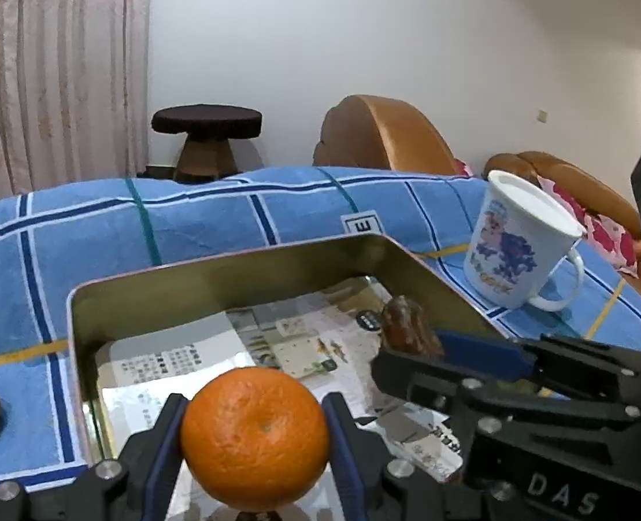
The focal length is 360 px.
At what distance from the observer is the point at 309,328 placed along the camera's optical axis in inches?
8.45

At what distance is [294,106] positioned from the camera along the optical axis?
2.232 meters

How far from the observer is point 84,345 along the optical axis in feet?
0.483

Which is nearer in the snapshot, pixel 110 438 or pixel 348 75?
pixel 110 438

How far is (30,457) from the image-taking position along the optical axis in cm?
10.0

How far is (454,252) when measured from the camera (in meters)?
0.332

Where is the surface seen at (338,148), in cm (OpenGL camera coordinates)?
(10.0, 54.2, -166.5)

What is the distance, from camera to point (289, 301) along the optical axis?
23.2cm

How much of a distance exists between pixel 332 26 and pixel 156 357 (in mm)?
2397

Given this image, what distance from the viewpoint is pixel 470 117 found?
236.1 centimetres

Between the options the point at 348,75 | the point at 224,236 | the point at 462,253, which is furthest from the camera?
the point at 348,75

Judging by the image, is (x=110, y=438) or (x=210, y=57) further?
(x=210, y=57)

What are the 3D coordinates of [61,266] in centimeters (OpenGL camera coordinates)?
(-14.7, 0.2, -16.4)

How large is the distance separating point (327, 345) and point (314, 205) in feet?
0.348

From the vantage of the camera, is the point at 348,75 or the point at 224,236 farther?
the point at 348,75

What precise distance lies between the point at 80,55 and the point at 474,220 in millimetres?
1819

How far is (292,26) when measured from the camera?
6.338ft

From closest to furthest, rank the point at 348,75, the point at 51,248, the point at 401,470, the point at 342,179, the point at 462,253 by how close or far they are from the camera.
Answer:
the point at 401,470
the point at 51,248
the point at 342,179
the point at 462,253
the point at 348,75

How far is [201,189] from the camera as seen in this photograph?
22.5cm

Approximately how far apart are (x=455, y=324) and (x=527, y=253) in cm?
11.2

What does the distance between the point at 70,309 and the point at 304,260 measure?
0.138 m

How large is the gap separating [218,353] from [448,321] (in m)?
0.140

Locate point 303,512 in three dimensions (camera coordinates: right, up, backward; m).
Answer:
(-0.003, -0.102, -0.118)
